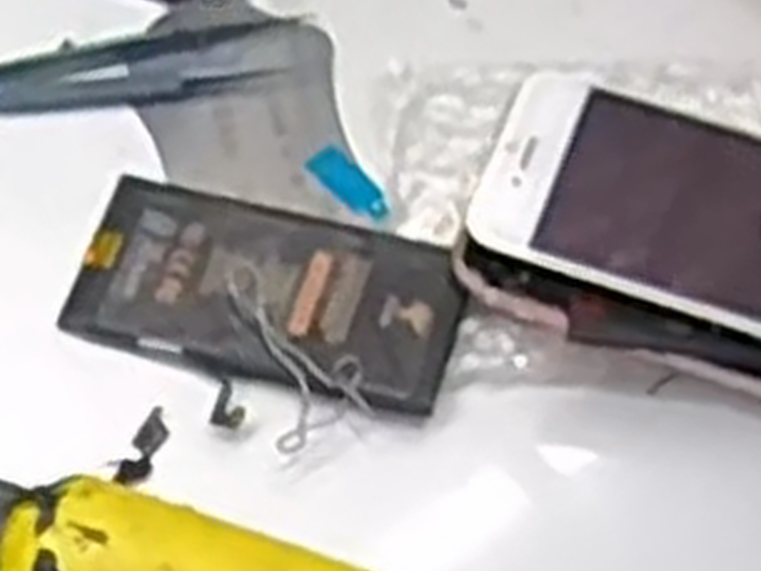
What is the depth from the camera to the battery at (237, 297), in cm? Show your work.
Edge pixels: (85, 256), (458, 338)
Physical size across the view ≈ 8.7 cm
Size in the image = √((458 - 85)² + (338 - 256)²) = 382 px
Focal length ≈ 1730 px
Depth = focal length × physical size / size in the image = 1730 × 8.7 / 382 = 39.4 cm
